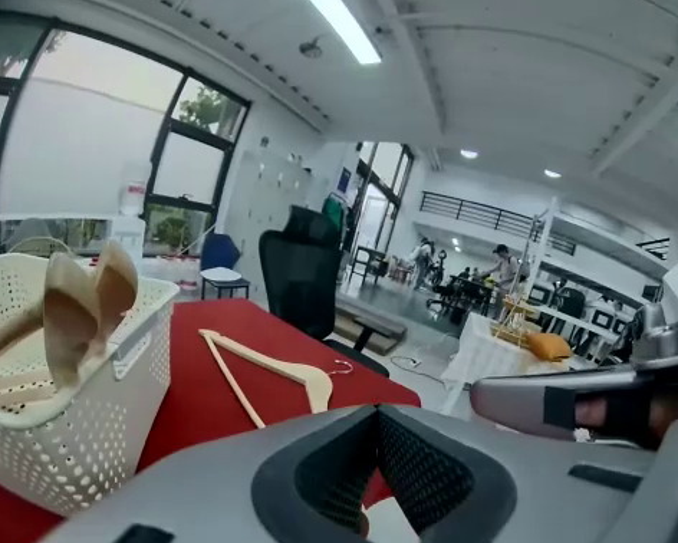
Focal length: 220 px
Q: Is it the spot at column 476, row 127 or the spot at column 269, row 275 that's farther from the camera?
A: The spot at column 476, row 127
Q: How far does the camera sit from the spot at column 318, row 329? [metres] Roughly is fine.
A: 1.2 m
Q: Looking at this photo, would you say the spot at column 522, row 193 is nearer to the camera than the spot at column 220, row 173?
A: No
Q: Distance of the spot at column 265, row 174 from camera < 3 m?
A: Yes
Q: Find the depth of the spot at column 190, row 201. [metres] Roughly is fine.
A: 2.5 m
